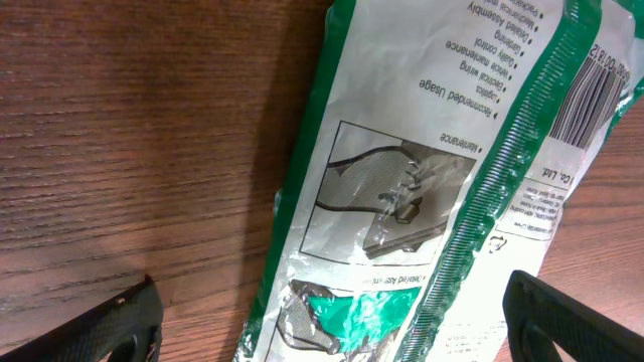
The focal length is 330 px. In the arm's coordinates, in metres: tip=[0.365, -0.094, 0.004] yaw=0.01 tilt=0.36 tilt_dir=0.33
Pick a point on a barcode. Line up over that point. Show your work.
Barcode: at (587, 110)
Where the gripper would land: (315, 288)
Error right in the picture ≈ 0.101 m
Error up in the picture ≈ 0.050 m
Picture right, in the arm's axes = (cos(yaw), sin(yaw)) = (cos(0.01), sin(0.01)) = (1.000, 0.010)
Picture up, in the arm's axes = (-sin(yaw), cos(yaw)) = (-0.010, 1.000)
Move = error right × picture right + error up × picture up = 0.101 × (1.000, 0.010) + 0.050 × (-0.010, 1.000) = (0.101, 0.051) m
New position = tip + move = (0.365, -0.094) + (0.101, 0.051) = (0.466, -0.043) m
Length of the move = √(0.101² + 0.051²) = 0.113 m
Lined up before the move (within 0.02 m)? 0.113 ≥ 0.02, so no
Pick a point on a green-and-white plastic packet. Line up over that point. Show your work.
Green-and-white plastic packet: at (475, 94)
Where the gripper would land: (315, 288)
Error right in the picture ≈ 0.047 m
Error up in the picture ≈ 0.057 m
Picture right, in the arm's axes = (cos(yaw), sin(yaw)) = (cos(0.01), sin(0.01)) = (1.000, 0.010)
Picture up, in the arm's axes = (-sin(yaw), cos(yaw)) = (-0.010, 1.000)
Move = error right × picture right + error up × picture up = 0.047 × (1.000, 0.010) + 0.057 × (-0.010, 1.000) = (0.046, 0.057) m
New position = tip + move = (0.365, -0.094) + (0.046, 0.057) = (0.411, -0.037) m
Length of the move = √(0.046² + 0.057²) = 0.073 m
Lined up before the move (within 0.02 m)? 0.073 ≥ 0.02, so no
